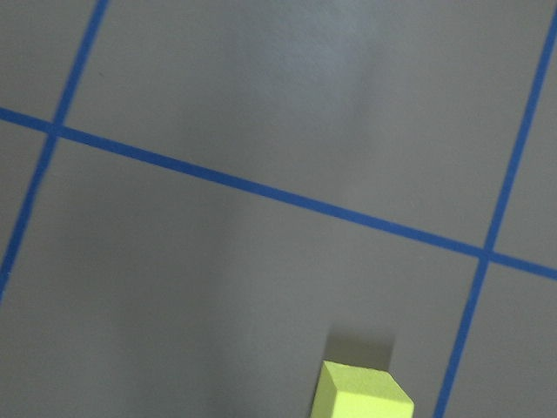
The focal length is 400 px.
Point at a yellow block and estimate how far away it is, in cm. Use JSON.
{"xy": [351, 392], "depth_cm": 30.2}
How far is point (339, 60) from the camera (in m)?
0.36
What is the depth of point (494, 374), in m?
0.37
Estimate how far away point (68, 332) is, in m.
0.34
